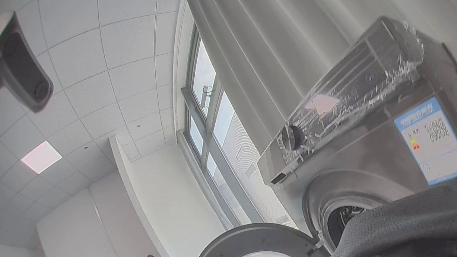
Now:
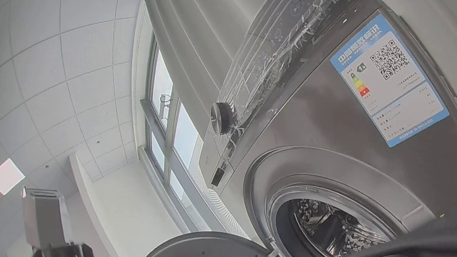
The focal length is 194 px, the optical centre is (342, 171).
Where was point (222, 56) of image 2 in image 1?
[270, 59]
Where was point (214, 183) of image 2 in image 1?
[273, 182]
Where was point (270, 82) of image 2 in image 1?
[344, 124]
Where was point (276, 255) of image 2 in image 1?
[321, 245]
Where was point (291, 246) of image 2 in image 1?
[336, 239]
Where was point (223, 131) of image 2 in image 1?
[294, 148]
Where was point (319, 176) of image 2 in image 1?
[372, 193]
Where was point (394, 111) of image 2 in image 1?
[435, 163]
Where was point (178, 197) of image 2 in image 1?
[214, 179]
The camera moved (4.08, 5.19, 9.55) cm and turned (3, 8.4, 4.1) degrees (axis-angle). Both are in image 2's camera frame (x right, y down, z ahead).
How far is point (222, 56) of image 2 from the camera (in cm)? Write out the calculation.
Match in image 1: (270, 59)
Lens distortion: too large to triangulate
Estimated depth ≈ 78.8 cm
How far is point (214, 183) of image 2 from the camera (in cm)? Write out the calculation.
Match in image 1: (273, 182)
Lens distortion: too large to triangulate
Estimated depth ≈ 45.5 cm
